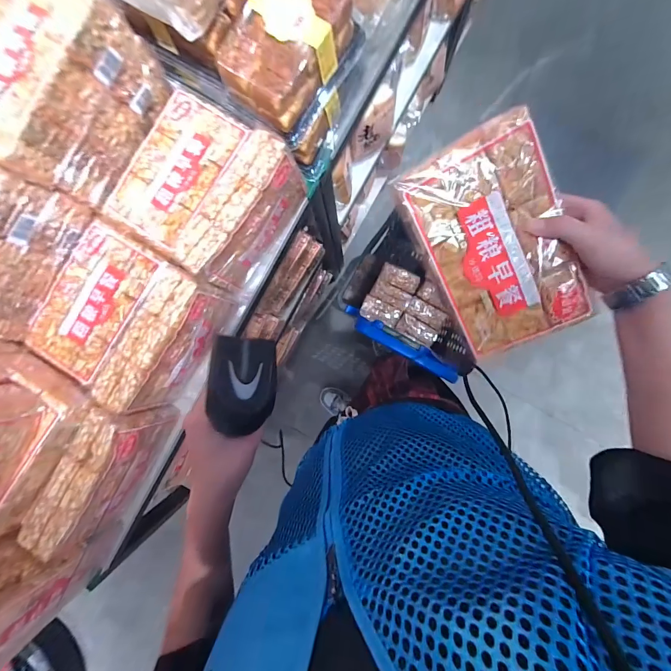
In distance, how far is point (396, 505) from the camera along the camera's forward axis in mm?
261

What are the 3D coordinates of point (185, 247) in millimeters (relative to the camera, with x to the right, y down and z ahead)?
(-223, -130, 480)

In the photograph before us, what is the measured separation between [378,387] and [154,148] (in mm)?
556

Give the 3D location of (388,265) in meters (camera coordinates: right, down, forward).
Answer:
(0.182, -0.238, 1.110)

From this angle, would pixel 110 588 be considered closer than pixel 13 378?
No

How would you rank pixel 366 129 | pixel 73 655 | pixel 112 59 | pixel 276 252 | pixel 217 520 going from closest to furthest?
pixel 217 520
pixel 112 59
pixel 276 252
pixel 366 129
pixel 73 655

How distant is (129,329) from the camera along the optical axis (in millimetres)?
485

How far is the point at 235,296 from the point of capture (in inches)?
23.54

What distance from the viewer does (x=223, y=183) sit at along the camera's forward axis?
19.02 inches

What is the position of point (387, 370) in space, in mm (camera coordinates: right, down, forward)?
(110, 73, 683)

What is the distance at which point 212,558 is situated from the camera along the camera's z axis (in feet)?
1.11

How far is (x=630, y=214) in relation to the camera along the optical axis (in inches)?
59.06

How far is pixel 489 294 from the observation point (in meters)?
0.36

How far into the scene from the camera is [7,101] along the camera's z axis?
0.39 meters

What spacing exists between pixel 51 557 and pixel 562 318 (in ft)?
2.50

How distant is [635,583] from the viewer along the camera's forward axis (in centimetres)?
16.6

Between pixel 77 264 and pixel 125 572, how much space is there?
5.467 ft

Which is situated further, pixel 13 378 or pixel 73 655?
pixel 73 655

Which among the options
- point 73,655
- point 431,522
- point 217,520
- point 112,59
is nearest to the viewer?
point 431,522

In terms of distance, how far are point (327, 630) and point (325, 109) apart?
2.155 feet

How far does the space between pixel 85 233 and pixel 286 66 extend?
0.39 metres

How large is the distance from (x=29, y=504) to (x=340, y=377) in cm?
104.9
